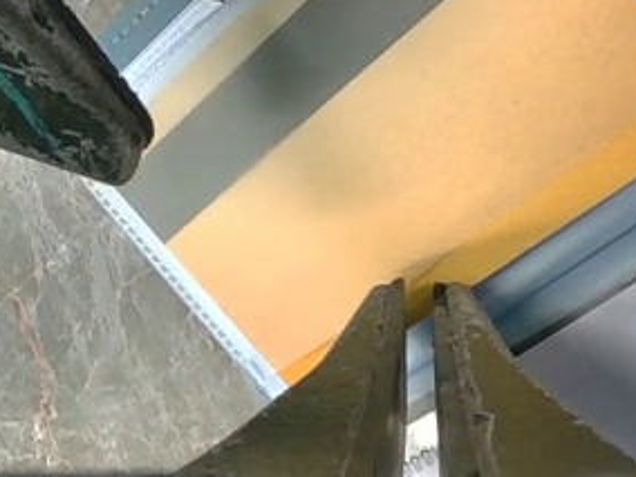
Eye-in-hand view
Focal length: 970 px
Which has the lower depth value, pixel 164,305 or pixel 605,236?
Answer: pixel 605,236
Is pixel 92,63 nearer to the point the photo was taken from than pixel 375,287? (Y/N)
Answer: Y
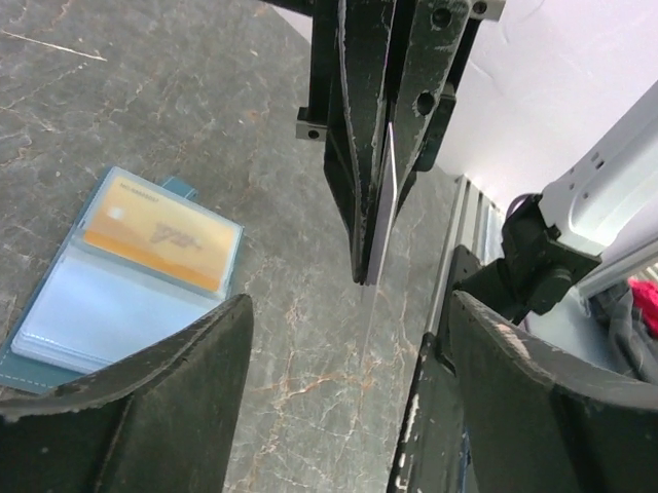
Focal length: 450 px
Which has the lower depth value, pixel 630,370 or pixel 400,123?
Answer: pixel 400,123
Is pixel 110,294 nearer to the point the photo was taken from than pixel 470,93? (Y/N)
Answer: Y
